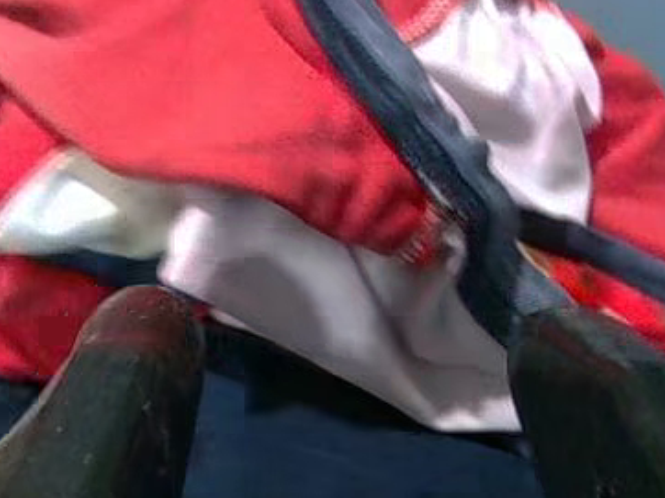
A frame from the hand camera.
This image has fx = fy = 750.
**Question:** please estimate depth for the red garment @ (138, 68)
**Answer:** It's about 6.5 inches away.

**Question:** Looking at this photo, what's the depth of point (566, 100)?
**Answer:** Maybe 9.1 inches.

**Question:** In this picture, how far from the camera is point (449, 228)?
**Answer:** The depth is 6.1 inches.

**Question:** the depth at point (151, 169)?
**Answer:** Roughly 6.2 inches from the viewpoint.

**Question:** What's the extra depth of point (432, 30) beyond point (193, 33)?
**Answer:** About 2.5 inches.

